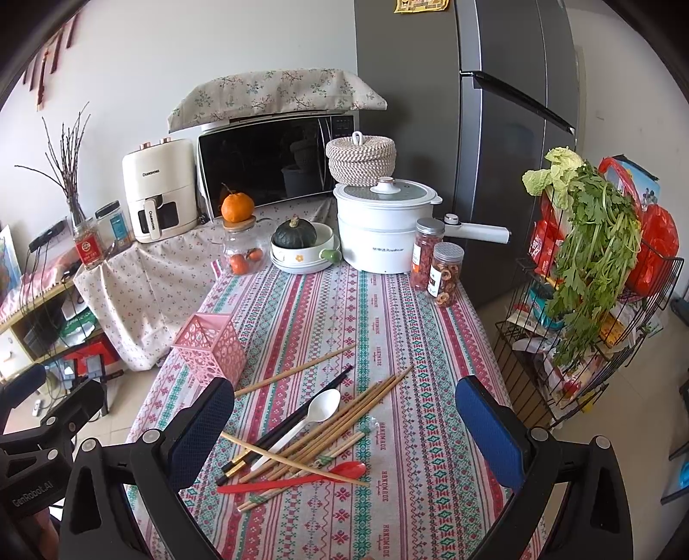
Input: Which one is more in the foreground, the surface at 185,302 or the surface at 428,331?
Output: the surface at 428,331
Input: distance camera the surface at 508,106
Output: ~47.2 cm
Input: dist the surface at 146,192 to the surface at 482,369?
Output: ~89.4 cm
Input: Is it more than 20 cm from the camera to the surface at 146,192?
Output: yep
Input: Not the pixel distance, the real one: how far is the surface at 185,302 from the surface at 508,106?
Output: ~114.8 cm
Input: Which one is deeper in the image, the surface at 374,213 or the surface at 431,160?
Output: the surface at 431,160
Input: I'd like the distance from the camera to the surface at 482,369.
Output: ~37.5 cm
